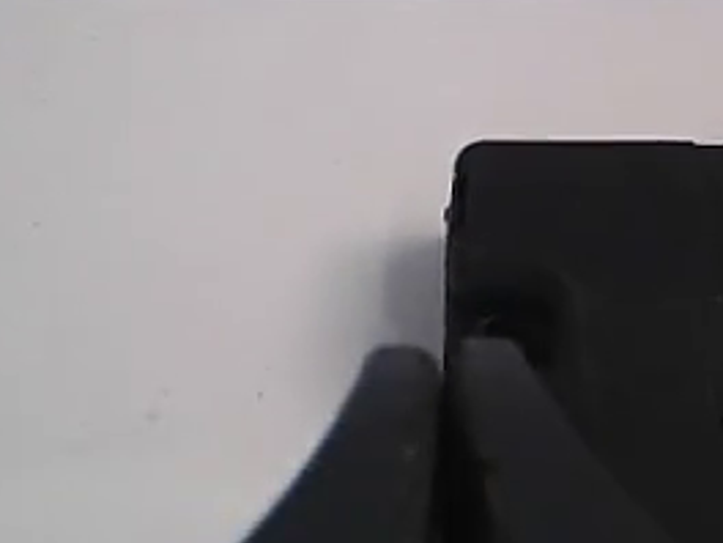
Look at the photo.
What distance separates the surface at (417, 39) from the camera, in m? Around 0.707 m.
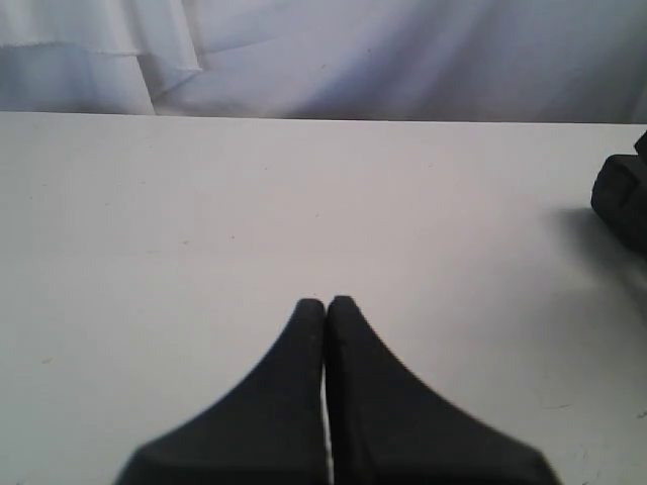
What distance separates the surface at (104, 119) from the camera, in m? Around 0.695 m.
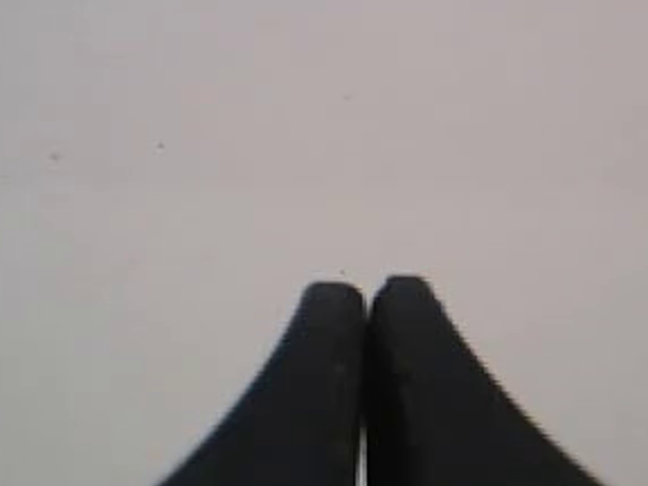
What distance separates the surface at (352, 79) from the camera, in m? Around 0.495 m.
